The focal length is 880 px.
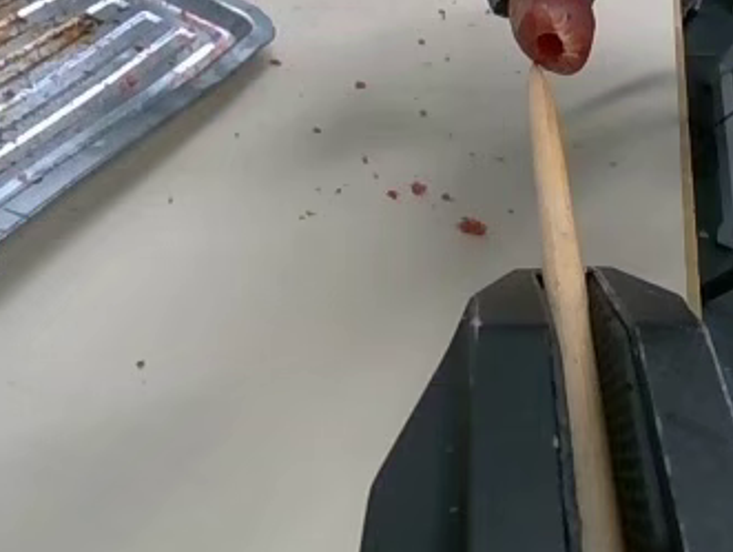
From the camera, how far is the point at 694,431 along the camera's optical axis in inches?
2.55

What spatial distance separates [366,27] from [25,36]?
11.5 centimetres

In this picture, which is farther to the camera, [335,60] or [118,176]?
[335,60]

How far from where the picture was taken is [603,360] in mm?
79

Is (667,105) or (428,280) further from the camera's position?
(667,105)

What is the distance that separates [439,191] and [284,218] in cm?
5.1

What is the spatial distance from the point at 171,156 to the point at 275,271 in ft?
0.157

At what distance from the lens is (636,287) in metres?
0.084

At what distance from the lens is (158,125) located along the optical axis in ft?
0.810

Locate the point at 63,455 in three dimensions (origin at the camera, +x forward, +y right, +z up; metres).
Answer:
(0.179, -0.057, -0.034)

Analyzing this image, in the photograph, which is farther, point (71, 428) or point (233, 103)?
point (233, 103)

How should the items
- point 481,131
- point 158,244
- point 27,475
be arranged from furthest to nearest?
point 481,131 > point 158,244 > point 27,475

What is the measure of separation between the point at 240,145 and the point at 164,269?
0.182 feet

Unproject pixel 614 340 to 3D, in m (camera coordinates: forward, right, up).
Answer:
(0.077, 0.022, -0.006)

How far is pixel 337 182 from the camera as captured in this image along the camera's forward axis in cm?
25.8

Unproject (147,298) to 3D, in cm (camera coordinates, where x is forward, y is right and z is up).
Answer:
(21.1, -5.0, -0.5)

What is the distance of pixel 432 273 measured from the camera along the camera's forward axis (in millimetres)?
240

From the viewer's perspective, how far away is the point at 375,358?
21.6 centimetres

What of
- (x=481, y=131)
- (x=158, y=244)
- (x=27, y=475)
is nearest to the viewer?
(x=27, y=475)

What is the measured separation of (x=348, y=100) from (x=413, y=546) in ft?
0.776

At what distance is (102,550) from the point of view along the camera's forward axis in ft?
0.550

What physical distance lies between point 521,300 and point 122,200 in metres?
0.168

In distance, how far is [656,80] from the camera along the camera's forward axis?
13.79 inches
